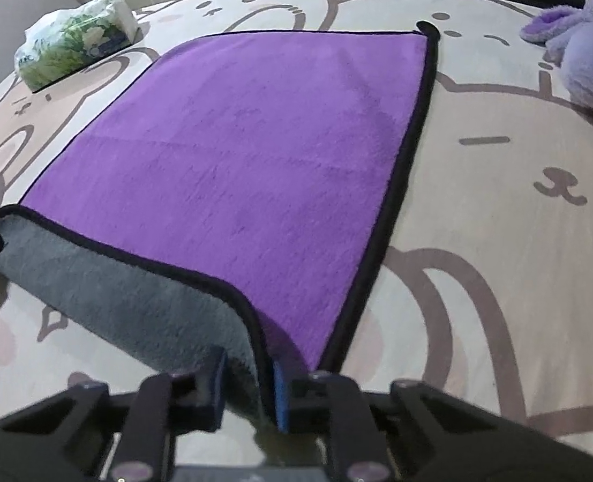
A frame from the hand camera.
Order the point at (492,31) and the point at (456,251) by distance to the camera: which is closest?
the point at (456,251)
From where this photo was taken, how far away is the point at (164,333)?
17.0cm
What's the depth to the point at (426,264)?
18.7cm
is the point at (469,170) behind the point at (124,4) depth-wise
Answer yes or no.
no
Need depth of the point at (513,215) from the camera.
19.3cm
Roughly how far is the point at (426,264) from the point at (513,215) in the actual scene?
6.1cm
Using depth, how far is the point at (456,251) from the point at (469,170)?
6.0cm
